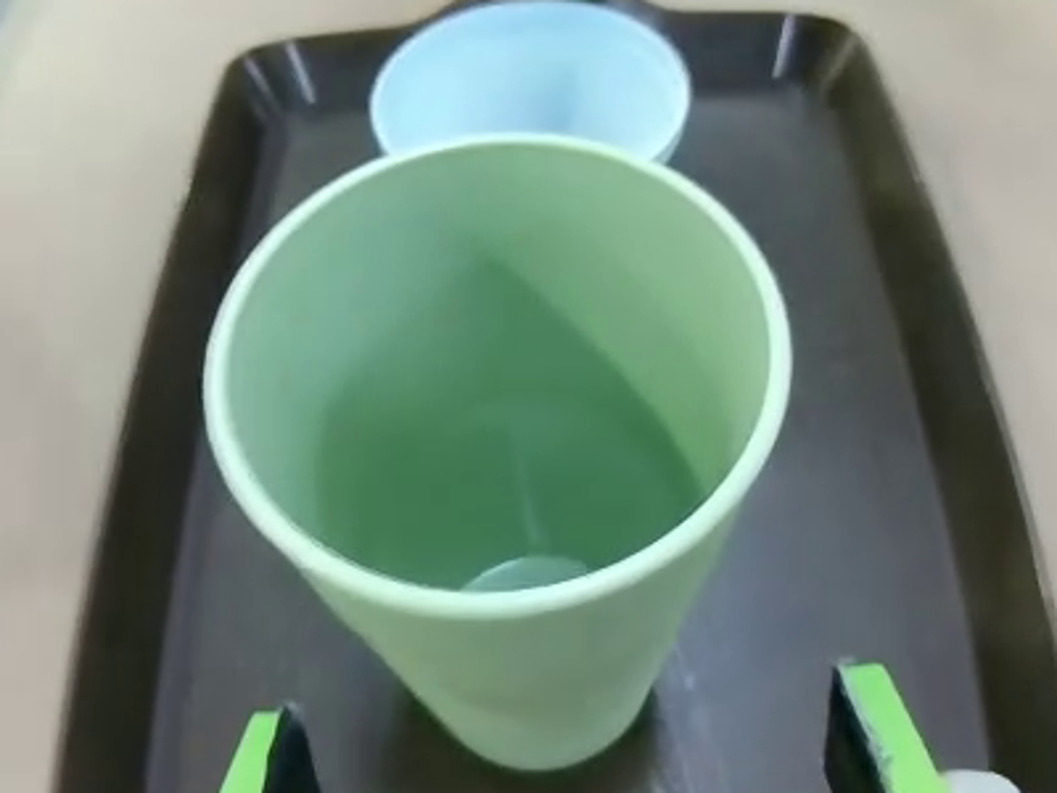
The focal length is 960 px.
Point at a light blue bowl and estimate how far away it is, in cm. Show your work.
Location: (535, 67)
Endpoints: (382, 72), (688, 82)
Span in pixels = sqrt((688 - 382)^2 + (82 - 72)^2) = 306 px
True span ≈ 11.3 cm
Distance = focal length * true span / span in pixels = 960 * 11.3 / 306 = 35.5 cm
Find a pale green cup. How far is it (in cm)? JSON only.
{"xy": [498, 358], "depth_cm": 20.6}
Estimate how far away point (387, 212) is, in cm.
16.8
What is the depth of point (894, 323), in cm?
33.1
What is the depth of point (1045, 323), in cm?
33.3
